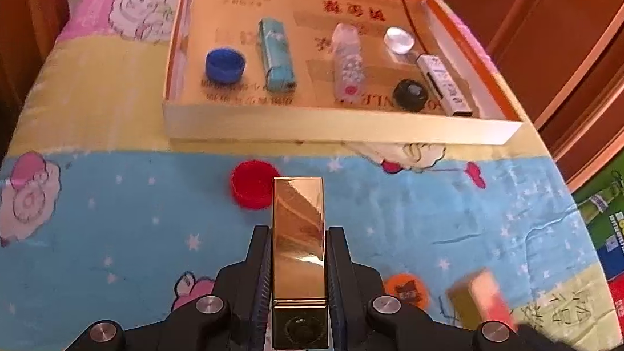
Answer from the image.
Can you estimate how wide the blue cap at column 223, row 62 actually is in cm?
3.0 cm
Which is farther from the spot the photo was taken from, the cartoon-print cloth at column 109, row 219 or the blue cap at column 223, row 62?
The blue cap
